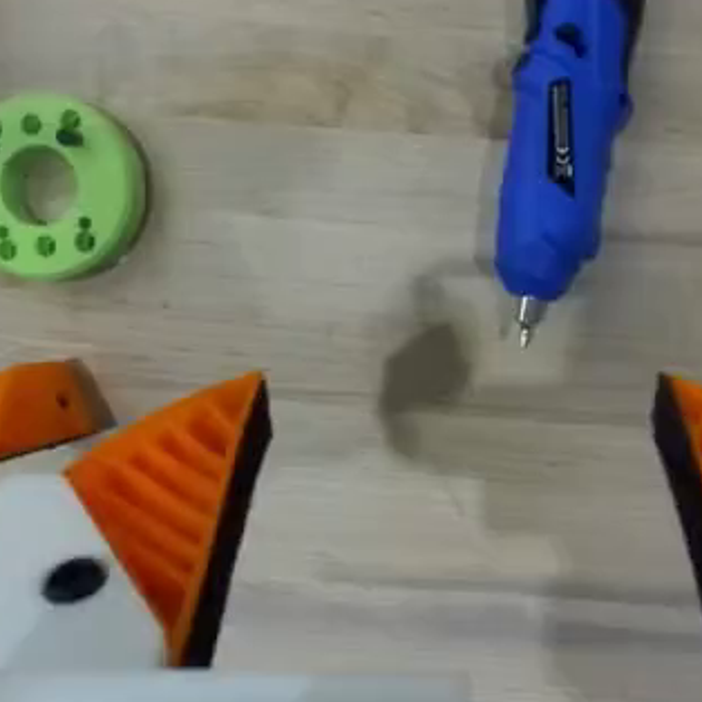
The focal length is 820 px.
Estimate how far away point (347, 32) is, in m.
0.403
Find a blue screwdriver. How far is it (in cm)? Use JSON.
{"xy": [580, 1], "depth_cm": 36.2}
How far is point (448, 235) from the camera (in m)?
0.408
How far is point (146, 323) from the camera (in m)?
0.413
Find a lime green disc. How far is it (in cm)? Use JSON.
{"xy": [34, 124], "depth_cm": 39.5}
